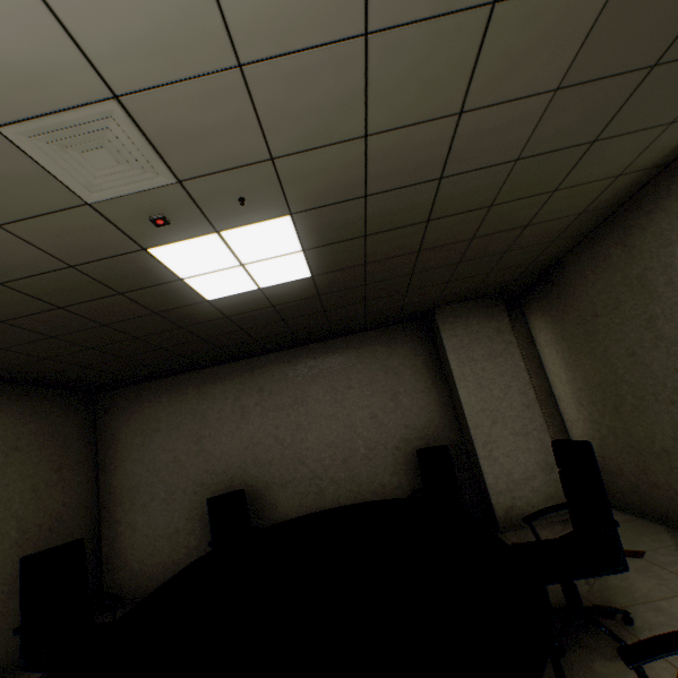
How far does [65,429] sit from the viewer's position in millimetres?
4990

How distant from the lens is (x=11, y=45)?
3.87 feet

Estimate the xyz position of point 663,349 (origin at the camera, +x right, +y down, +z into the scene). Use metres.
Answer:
(2.89, 0.09, 3.25)

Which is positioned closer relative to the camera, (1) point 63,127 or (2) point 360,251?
(1) point 63,127

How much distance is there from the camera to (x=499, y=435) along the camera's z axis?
4783 millimetres

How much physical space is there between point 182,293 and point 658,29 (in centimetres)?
331

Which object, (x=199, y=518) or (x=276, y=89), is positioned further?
(x=199, y=518)

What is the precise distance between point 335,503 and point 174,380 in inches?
121

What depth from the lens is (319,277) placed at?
3.41m

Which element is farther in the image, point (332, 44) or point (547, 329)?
point (547, 329)

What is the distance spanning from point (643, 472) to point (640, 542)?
2.40 feet

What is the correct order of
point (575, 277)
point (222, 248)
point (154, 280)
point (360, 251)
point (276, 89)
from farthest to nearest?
point (575, 277), point (360, 251), point (154, 280), point (222, 248), point (276, 89)

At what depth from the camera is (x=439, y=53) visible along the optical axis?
1.54 metres

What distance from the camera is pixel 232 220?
2.30 m

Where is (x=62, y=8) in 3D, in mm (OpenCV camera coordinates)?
(-859, -1027, 1119)

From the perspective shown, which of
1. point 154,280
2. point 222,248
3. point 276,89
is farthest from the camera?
point 154,280

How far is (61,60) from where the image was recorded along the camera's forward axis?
49.3 inches

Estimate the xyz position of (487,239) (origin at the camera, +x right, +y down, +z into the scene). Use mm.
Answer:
(1386, -930, 3404)

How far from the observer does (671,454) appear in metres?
3.43

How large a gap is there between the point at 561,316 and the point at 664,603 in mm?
3033

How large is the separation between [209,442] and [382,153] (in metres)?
4.78

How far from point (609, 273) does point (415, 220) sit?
2.32 metres

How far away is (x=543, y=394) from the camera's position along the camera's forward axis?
5250mm
